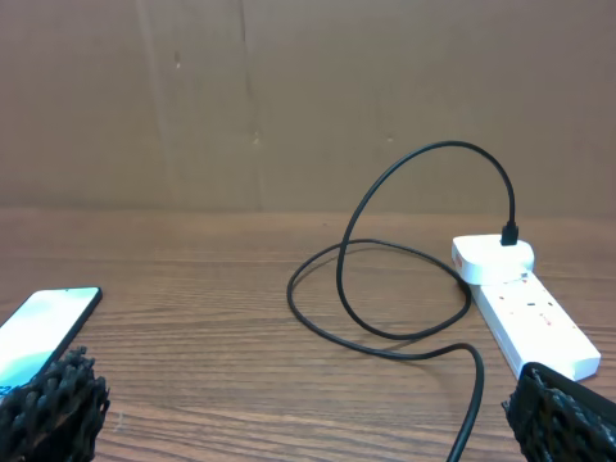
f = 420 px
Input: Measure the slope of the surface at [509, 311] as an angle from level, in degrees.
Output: 4
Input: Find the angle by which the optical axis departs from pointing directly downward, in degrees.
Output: 64
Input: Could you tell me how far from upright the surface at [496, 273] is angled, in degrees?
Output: 8
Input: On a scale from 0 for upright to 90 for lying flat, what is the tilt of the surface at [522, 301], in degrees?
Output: 88
